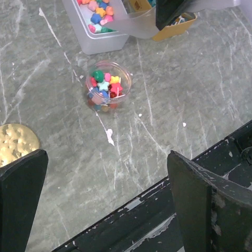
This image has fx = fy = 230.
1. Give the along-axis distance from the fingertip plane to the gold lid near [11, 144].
0.126 m
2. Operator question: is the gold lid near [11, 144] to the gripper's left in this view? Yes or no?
yes
